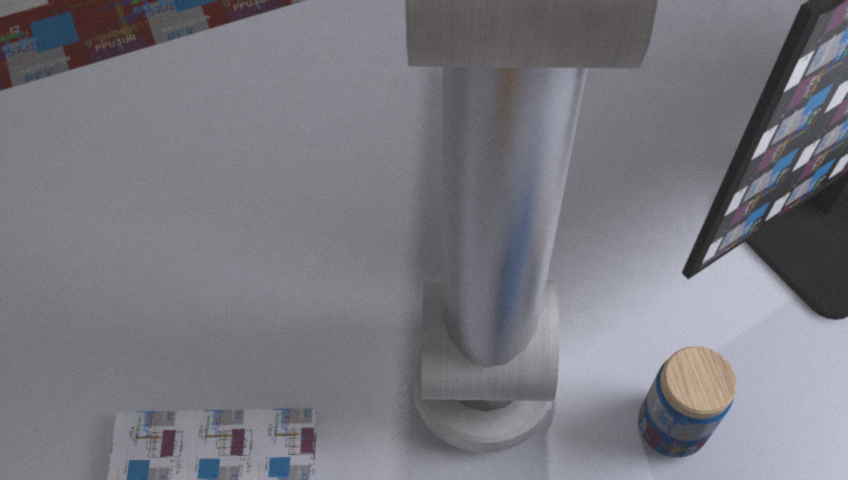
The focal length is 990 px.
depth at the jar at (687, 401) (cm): 78
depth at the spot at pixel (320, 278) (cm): 97
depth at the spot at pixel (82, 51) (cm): 191
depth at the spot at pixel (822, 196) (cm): 98
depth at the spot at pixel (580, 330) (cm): 94
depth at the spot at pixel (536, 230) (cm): 61
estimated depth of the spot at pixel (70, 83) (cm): 110
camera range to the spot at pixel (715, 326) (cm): 94
